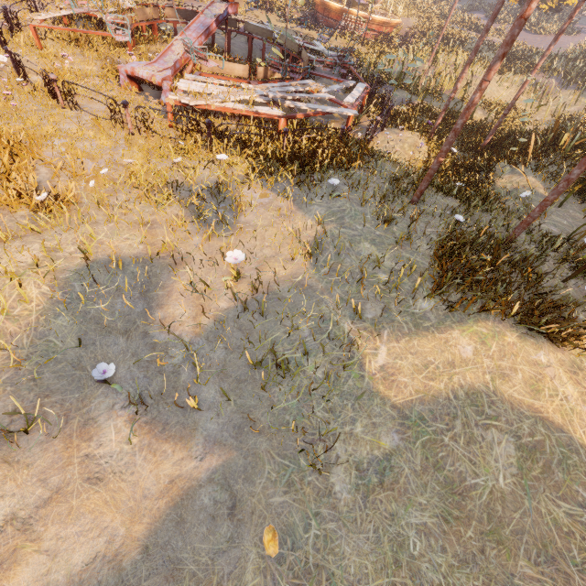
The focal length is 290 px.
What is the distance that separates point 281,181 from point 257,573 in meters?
6.53

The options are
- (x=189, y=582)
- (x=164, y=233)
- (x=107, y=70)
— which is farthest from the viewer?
(x=107, y=70)

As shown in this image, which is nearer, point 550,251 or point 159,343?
point 159,343

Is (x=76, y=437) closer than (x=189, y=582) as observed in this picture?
No

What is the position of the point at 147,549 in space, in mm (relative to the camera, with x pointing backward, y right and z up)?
(-2670, -1322, -2340)

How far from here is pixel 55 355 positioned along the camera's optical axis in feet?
11.8

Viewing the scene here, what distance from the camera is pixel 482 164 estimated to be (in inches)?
406

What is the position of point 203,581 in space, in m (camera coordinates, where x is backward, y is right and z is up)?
(-2.56, -0.78, -2.53)

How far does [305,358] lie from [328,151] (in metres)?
5.84

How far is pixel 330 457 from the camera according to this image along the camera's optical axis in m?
3.36

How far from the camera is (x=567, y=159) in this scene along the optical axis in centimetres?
958

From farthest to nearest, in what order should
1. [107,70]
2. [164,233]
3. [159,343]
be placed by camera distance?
[107,70] → [164,233] → [159,343]

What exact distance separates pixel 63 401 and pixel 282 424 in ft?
8.43

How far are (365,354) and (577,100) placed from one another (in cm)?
2541

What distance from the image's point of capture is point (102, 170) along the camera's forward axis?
20.0 feet

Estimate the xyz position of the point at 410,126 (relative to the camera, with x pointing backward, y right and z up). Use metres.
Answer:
(-11.76, 4.72, 6.67)

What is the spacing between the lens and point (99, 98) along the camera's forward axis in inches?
331

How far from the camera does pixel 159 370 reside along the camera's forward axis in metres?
3.89

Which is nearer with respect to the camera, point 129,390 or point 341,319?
point 129,390

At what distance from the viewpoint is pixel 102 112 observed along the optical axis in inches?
314

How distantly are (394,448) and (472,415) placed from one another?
48.6 inches

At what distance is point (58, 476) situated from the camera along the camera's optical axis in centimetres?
295

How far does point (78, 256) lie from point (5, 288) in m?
0.97
